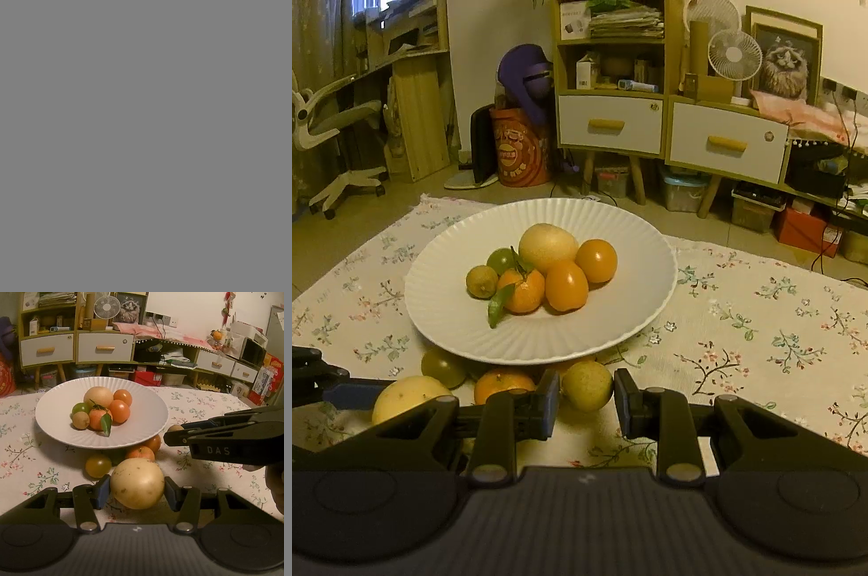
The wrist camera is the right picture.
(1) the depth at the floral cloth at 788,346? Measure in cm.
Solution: 22.4 centimeters
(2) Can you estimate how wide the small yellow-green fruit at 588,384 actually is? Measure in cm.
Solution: 2.3 centimeters
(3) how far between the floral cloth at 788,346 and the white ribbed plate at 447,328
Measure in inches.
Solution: 10.0 inches
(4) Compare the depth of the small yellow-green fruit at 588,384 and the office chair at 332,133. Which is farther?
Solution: The office chair
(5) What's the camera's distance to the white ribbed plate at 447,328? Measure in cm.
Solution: 20.5 centimeters
